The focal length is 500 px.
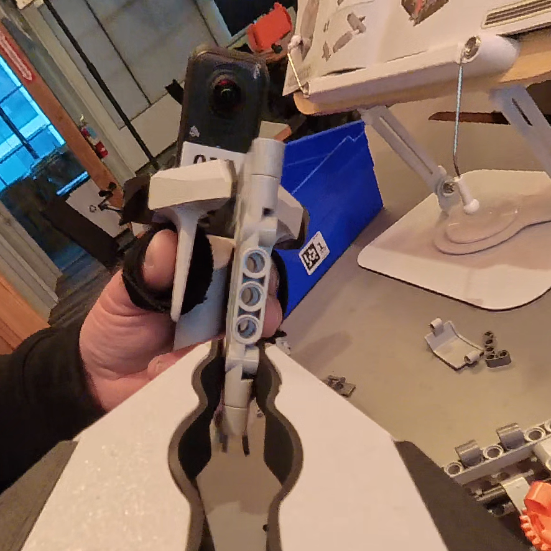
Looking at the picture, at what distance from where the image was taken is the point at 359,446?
0.090m

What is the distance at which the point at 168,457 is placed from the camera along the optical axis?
0.083 m

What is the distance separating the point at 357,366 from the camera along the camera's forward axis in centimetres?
42.6

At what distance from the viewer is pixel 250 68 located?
29.9 cm

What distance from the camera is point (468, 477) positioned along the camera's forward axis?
187mm
